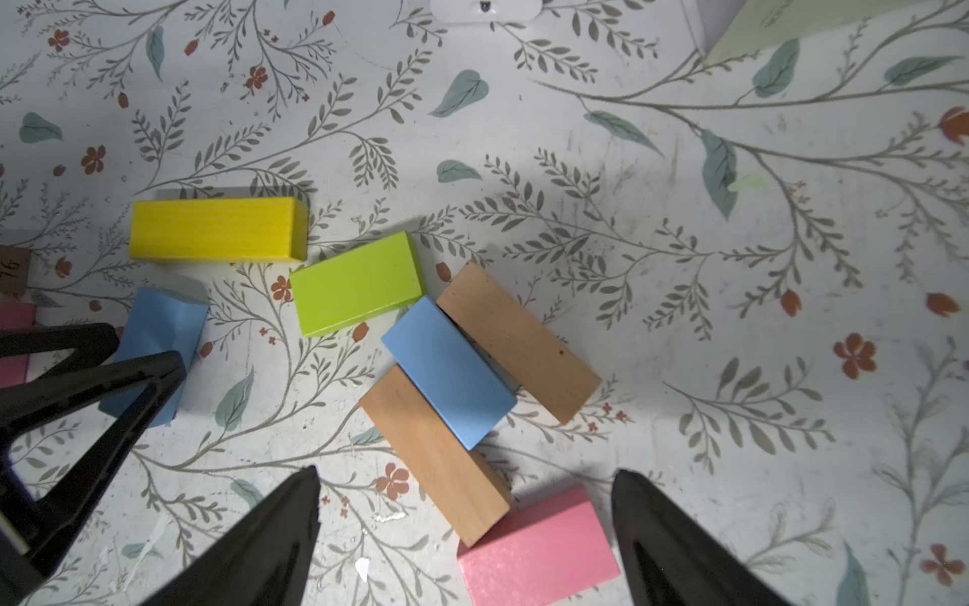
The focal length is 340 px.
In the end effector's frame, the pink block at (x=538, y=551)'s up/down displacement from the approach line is 6.2 centimeters down.
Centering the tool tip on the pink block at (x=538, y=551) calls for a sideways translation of 2.8 centimeters to the right.
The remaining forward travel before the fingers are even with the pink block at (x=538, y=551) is 1.9 centimeters.
